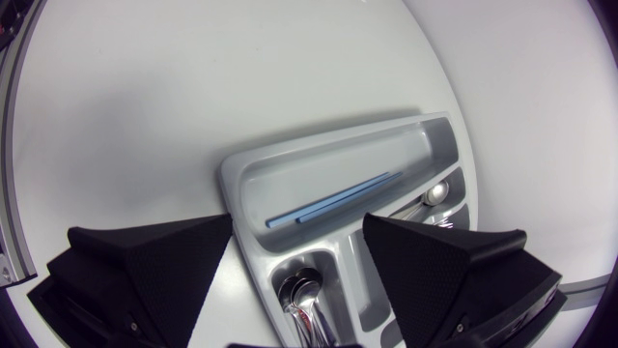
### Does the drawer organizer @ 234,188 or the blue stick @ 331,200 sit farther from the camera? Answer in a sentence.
For the drawer organizer @ 234,188 versus the blue stick @ 331,200, the deeper object is the blue stick.

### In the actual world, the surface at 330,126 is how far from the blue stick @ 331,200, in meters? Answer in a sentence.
The straight-line distance between the surface at 330,126 and the blue stick @ 331,200 is 0.085 m.

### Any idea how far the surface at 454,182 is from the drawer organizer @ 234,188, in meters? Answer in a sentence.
Measured in 3D, the distance from the surface at 454,182 to the drawer organizer @ 234,188 is 0.350 m.

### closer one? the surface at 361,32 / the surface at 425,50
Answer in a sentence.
Measured from the camera, the closer of the surface at 361,32 and the surface at 425,50 is the surface at 361,32.

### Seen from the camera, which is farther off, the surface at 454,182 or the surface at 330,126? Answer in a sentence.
Comparing how far the surface at 454,182 and the surface at 330,126 are from the camera, the farther is the surface at 454,182.

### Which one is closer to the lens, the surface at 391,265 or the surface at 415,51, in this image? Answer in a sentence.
Between the surface at 391,265 and the surface at 415,51, the one that comes first in depth is the surface at 391,265.

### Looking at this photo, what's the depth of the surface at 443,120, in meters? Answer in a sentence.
The distance between the lens and the surface at 443,120 is 0.304 m.

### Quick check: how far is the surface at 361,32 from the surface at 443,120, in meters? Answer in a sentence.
The surface at 361,32 and the surface at 443,120 sit about 0.205 m from each other.

